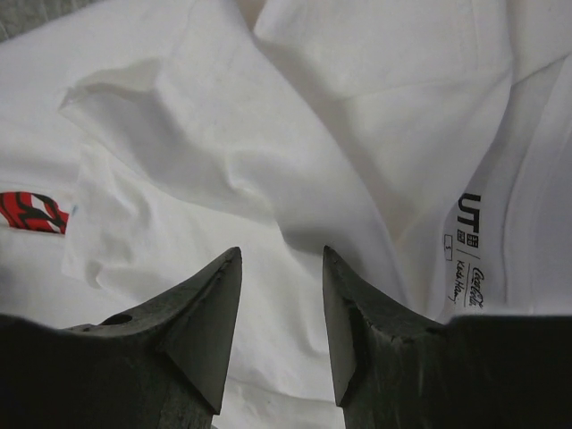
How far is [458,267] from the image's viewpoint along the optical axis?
0.148 meters

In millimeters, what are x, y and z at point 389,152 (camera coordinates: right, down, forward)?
(42, -26, 152)

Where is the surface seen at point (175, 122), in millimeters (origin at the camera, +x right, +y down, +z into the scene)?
(-62, -47, 184)

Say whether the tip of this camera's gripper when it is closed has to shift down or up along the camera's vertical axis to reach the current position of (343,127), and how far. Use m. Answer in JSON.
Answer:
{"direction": "up", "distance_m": 0.055}

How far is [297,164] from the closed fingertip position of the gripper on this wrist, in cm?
4.2

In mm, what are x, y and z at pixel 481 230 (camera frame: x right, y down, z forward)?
(74, 7, 138)

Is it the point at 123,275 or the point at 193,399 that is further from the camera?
the point at 123,275

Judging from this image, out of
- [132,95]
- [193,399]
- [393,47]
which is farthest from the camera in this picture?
[132,95]

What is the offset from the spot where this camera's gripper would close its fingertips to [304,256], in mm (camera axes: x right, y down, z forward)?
(11, 2, 17)

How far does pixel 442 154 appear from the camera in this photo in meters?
0.137

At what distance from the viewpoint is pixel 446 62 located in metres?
0.123

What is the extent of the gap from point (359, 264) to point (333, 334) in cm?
5.9

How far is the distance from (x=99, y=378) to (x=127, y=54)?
18.5 cm

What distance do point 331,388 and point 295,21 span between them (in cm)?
18.0

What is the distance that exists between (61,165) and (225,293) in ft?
0.673

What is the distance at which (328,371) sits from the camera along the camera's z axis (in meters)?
0.185

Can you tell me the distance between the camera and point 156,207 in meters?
0.212

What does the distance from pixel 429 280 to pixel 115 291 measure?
192 millimetres

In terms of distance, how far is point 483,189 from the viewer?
133 mm

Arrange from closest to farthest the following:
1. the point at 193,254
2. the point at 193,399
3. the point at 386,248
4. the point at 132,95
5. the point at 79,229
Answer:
the point at 193,399 < the point at 386,248 < the point at 132,95 < the point at 193,254 < the point at 79,229

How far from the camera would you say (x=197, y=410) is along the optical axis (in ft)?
0.281

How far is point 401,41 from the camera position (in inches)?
5.01

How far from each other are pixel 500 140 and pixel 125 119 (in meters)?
0.165

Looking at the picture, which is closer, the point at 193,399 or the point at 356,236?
the point at 193,399

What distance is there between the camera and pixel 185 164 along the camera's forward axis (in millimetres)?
180

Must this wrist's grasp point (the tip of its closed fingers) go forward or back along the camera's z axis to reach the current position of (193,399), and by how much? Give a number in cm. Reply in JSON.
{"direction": "back", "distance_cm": 6.7}

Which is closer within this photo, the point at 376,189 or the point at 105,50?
the point at 376,189
